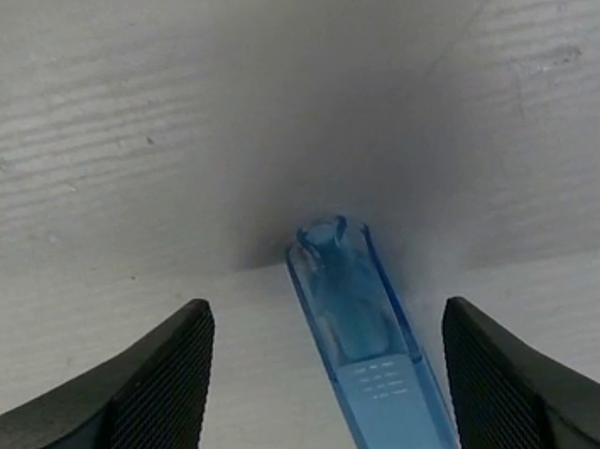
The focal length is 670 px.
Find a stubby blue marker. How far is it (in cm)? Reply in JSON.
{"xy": [382, 380], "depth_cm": 16.4}
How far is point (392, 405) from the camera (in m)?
0.17
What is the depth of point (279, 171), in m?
0.15
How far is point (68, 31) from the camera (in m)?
0.13
